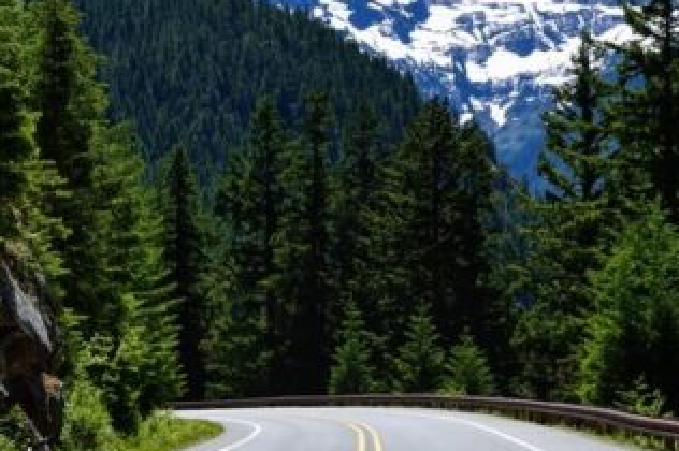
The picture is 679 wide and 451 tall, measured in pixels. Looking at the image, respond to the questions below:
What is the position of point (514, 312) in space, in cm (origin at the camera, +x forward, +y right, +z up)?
(7824, 1295, -643)

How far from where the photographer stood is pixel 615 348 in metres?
33.5

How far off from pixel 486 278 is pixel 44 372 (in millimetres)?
49274

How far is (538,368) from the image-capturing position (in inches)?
2565

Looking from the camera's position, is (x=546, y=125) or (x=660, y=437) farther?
(x=546, y=125)

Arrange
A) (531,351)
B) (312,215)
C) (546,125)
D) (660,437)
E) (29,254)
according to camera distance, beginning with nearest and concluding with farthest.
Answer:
(660,437)
(29,254)
(546,125)
(531,351)
(312,215)

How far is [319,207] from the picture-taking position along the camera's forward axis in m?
77.8

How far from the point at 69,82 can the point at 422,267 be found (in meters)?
35.9

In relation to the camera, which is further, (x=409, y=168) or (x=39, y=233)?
(x=409, y=168)

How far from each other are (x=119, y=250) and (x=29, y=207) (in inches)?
417

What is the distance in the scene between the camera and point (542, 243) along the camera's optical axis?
1780 inches

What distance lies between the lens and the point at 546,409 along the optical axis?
115ft

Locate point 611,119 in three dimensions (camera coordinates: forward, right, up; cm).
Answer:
(4024, 1036, 405)

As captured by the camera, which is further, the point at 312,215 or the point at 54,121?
the point at 312,215

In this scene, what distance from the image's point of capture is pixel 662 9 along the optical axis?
39.3m

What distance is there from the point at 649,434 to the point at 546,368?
1576 inches

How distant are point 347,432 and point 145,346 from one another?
12.3 meters

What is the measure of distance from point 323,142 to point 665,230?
48.1 m

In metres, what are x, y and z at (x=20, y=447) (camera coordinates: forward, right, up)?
(24.31, -7.28, -5.07)

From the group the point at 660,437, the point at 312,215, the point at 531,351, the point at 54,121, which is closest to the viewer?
the point at 660,437

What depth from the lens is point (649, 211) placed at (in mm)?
33367

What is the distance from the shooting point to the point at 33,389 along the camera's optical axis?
88.9 feet

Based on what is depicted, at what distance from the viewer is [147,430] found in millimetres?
37507
